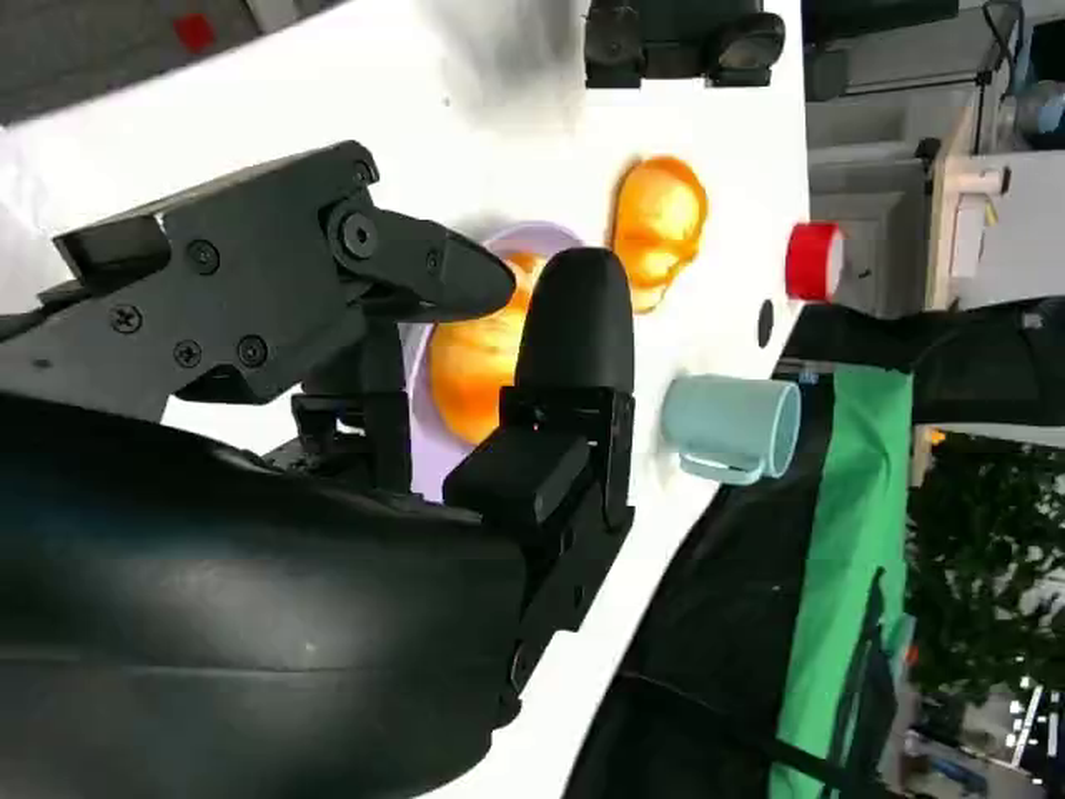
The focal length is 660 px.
Not the length, the width: how wide is the red cylinder? about 7 cm
i need the depth for the plated bread seen at (475,357) about 29 cm
Depth-wise, the loose bread seen at (658,225) or the red cylinder: which comes first? the loose bread
